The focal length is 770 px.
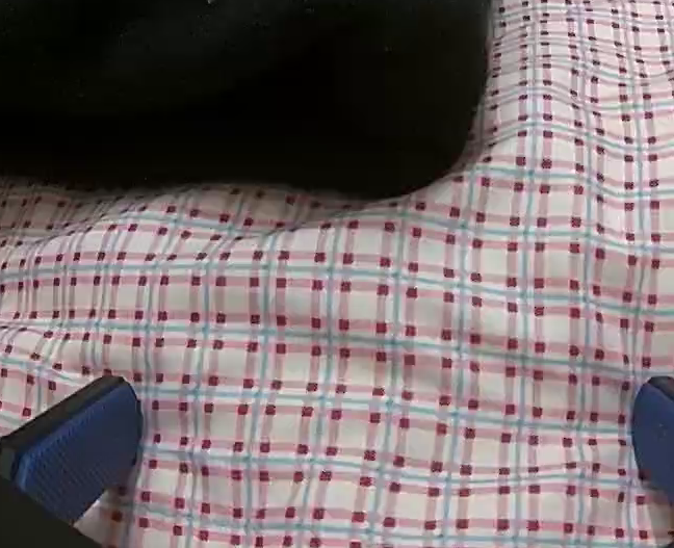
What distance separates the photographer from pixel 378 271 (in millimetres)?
170

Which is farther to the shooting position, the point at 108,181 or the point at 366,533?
the point at 108,181

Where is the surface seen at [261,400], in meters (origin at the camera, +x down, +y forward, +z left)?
(0.027, 0.164, 0.016)

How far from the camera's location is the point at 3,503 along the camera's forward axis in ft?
0.258

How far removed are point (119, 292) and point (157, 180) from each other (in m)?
0.031

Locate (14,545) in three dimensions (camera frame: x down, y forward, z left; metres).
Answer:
(0.028, 0.072, 0.034)

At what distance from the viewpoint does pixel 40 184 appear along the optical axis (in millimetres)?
193

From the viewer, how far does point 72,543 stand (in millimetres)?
73

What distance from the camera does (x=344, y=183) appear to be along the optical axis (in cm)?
17.9

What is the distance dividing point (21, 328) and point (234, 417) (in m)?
0.058

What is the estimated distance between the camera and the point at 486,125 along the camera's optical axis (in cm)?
18.7

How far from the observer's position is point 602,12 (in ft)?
0.710

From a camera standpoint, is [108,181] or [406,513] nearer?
[406,513]

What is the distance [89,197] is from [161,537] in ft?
0.284

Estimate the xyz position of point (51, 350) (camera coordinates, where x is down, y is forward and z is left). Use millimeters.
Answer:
(18, 172, 66)

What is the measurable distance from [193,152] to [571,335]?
0.318 feet

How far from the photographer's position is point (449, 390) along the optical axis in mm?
164

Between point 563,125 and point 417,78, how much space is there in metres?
0.044

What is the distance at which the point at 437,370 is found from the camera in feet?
0.542

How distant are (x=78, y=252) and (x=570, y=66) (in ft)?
0.448
